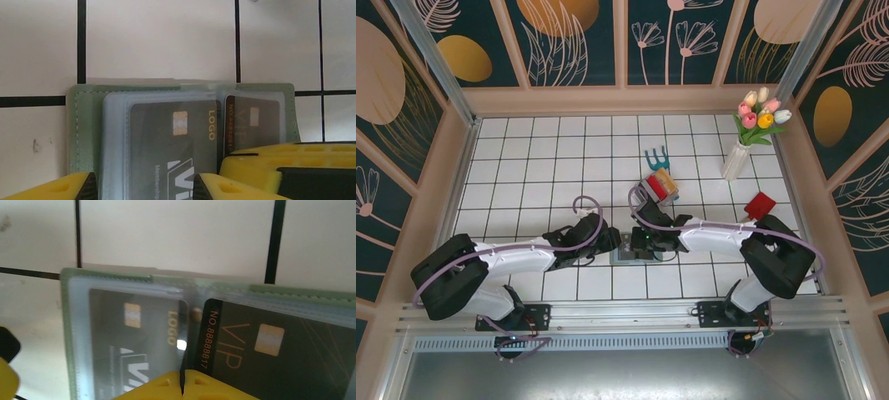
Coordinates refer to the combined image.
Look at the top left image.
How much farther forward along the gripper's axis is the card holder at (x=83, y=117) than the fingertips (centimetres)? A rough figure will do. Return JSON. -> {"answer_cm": 3}
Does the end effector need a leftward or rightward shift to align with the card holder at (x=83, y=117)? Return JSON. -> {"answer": "left"}
